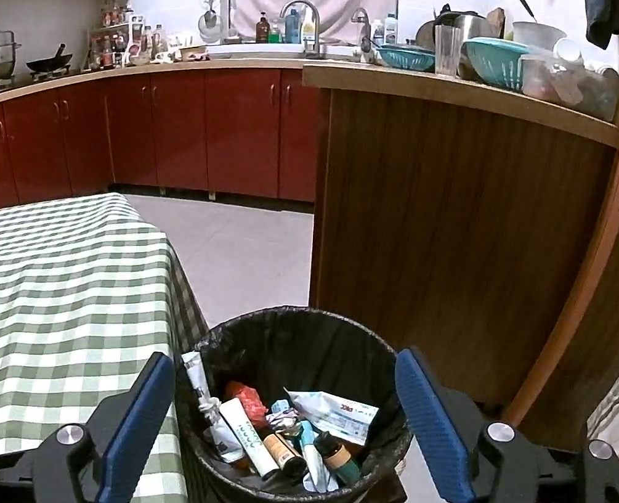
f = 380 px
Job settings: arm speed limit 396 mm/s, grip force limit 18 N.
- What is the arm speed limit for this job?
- The arm speed limit is 396 mm/s.
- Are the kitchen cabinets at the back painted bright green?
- No, they are dark red.
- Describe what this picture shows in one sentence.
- A gripper with blue-padded fingers is over a black-lined bin of rubbish in a kitchen with dark red cabinets, a wooden counter and a green-and-white checked cloth.
- Tell me how far into the scene the surface at <560, 50> sits, measured from the camera. Round it.
- 47 centimeters
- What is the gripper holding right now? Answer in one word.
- Nothing
- Where along the depth axis is the surface at <228, 453>, counting from the camera? Round it.
- 32 centimeters
